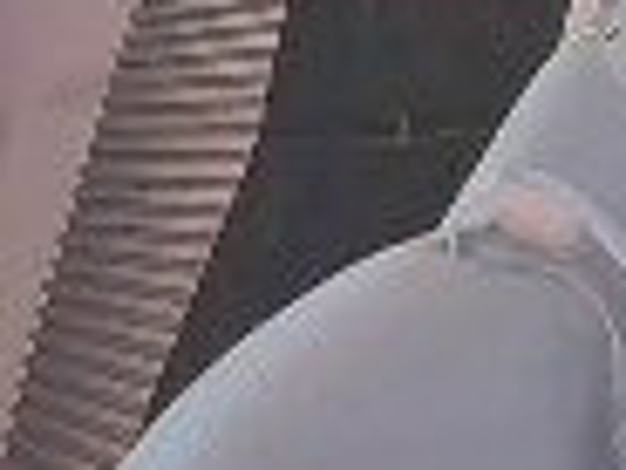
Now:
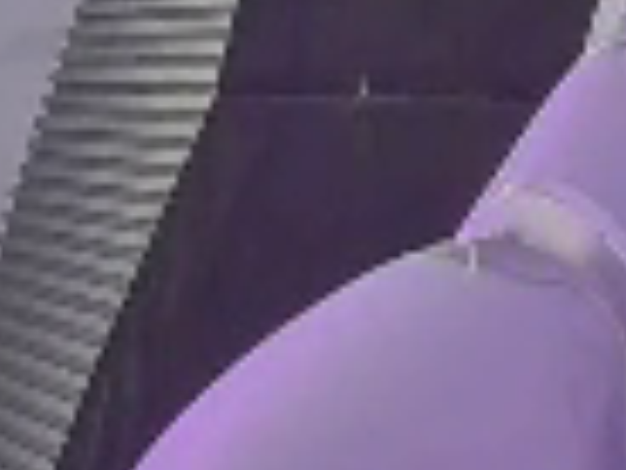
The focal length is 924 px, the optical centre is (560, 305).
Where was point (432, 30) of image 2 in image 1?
[471, 66]
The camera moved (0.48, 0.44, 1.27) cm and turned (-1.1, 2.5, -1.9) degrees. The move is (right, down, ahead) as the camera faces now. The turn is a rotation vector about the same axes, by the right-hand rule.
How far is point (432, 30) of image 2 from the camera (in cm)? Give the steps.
Same point in image 1: (471, 66)
Lens distortion: too large to triangulate
Estimated depth ≈ 102.7 cm
